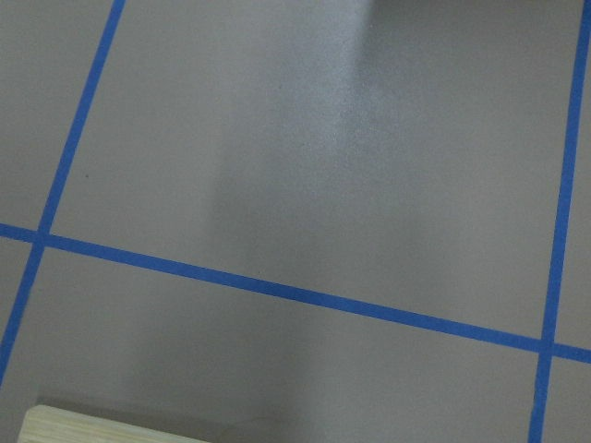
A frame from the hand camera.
- distance pixel <517, 309> and pixel <243, 329>
I need it in centimetres. Roughly is fine. Number only.
= 21
- At what distance from the camera does pixel <54, 345> appear, in centimetres? Roughly is fine. Number only.
= 32
- Can you tell how far pixel <243, 329> is from the camera, in centimetres? Roughly is fine. Number only.
= 33
